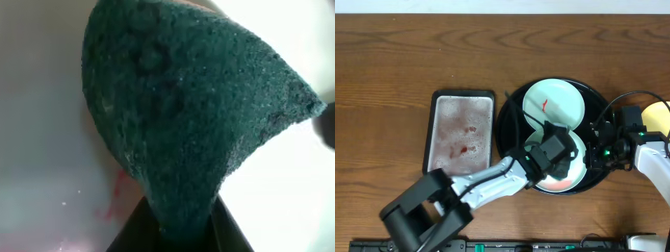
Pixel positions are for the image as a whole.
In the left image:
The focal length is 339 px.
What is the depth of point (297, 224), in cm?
13.4
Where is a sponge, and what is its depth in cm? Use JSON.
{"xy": [178, 98], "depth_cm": 7.7}
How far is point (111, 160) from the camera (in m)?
0.11
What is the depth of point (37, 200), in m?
0.10
